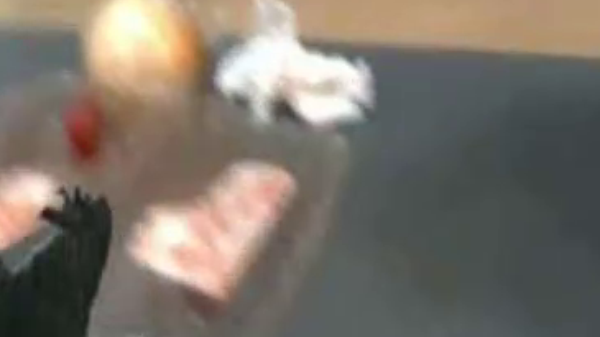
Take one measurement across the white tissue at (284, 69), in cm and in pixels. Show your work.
Actual size ≈ 9.3 cm
Edge pixels: (242, 41), (357, 119)
Size in the image = √((357 - 242)² + (119 - 41)²) = 139 px
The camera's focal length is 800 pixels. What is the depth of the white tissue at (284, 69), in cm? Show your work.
Depth = focal length · actual size / size in the image = 800 · 9.3 / 139 = 53.5 cm
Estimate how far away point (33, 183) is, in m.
0.473
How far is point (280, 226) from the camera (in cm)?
43.7
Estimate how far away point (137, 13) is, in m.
0.547
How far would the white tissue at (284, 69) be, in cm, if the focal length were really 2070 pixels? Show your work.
Depth = focal length · actual size / size in the image = 2070 · 9.3 / 139 = 138.5 cm
